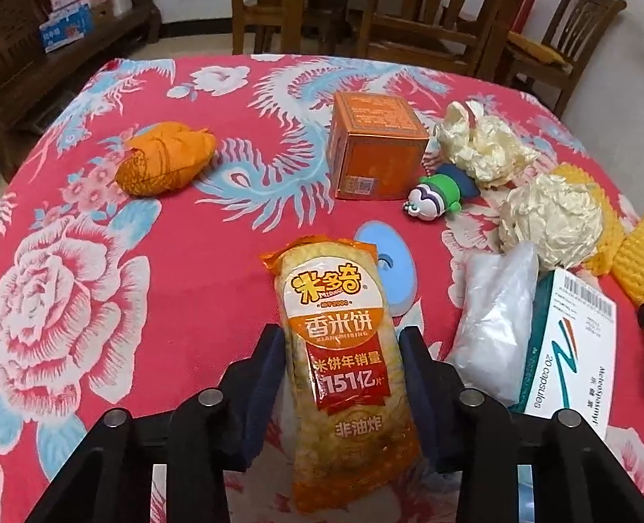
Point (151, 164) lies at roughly 16 centimeters from the camera.
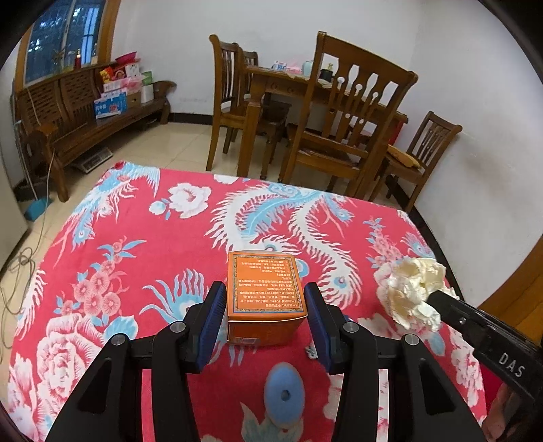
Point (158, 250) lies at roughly 19 centimeters from the camera.
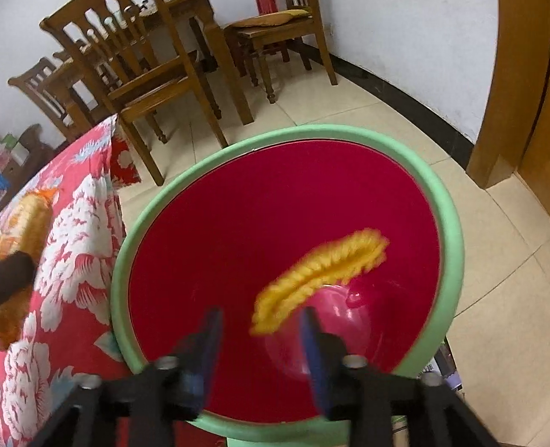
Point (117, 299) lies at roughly 16 centimeters from the camera.
